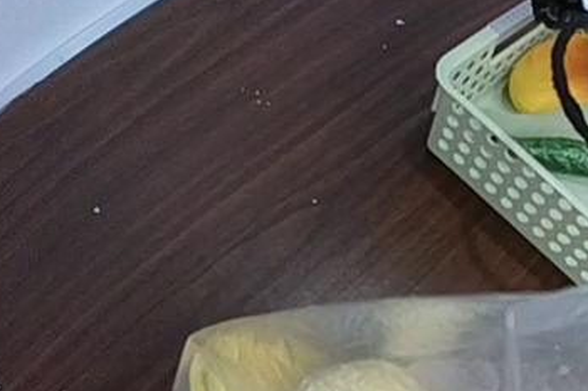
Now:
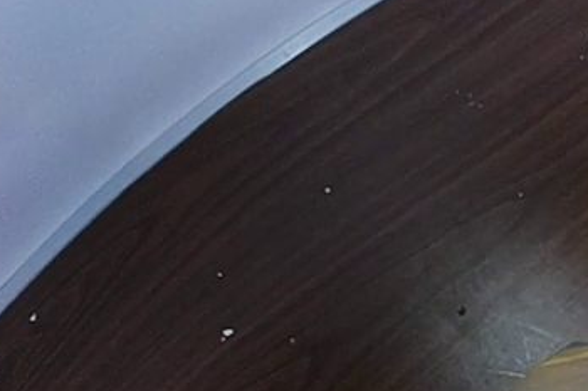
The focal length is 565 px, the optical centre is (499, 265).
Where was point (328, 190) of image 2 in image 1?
[97, 209]
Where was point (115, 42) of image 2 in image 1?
out of view
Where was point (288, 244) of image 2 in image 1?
[54, 276]
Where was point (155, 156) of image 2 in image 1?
out of view
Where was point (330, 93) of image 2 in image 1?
[103, 98]
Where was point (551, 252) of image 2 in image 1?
[354, 265]
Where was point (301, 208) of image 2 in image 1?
[68, 233]
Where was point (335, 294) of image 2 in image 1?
[107, 333]
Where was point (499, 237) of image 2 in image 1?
[292, 252]
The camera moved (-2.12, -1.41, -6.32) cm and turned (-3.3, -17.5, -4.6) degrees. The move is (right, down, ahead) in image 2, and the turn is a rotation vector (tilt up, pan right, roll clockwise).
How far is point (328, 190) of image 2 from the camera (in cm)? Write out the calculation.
Same point in image 1: (97, 209)
Lens distortion: too large to triangulate
Depth ≈ 43.8 cm
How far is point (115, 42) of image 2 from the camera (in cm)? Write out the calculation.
Same point in image 1: out of view, so can't triangulate
Depth ≈ 34.9 cm
